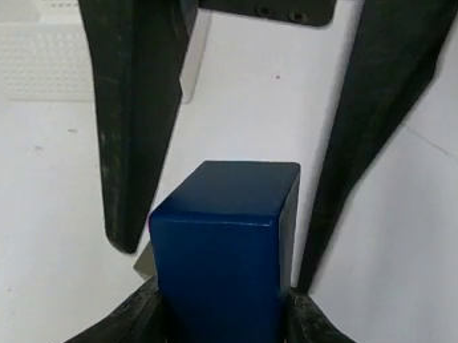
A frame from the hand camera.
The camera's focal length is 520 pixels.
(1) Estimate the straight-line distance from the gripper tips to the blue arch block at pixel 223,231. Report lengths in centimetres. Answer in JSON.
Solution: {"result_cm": 3.9}
